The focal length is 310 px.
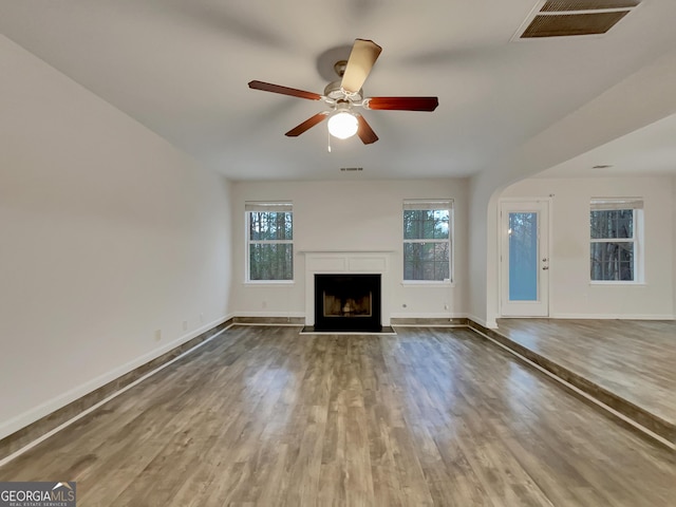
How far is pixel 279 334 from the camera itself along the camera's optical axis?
495 cm

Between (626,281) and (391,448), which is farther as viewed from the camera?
(626,281)

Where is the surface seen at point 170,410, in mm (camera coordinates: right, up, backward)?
(-1363, -1277, -2502)

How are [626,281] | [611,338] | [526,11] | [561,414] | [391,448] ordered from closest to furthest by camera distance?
[526,11] → [391,448] → [561,414] → [611,338] → [626,281]

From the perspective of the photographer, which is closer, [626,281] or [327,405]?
[327,405]

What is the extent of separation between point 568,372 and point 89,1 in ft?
14.8

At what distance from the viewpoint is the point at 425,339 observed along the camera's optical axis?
15.1ft

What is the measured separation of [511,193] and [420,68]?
13.2 feet

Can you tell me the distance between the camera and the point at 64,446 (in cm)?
202

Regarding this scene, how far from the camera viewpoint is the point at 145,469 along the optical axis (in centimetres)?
180

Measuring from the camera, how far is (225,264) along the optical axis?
532 centimetres

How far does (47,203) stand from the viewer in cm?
215

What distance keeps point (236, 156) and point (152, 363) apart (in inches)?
106

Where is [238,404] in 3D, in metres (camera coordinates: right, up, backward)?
(-0.85, -1.28, -2.61)

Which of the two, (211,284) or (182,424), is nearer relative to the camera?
(182,424)

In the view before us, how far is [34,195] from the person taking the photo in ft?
6.79

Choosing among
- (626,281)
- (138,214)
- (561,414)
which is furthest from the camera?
(626,281)

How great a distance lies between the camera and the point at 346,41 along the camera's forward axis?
6.14ft

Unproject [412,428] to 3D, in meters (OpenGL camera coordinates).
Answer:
(0.54, -1.27, -2.23)

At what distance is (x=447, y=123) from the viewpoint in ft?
10.0

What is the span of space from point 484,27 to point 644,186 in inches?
219

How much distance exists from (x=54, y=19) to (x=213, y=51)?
82 centimetres

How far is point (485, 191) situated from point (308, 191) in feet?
9.65
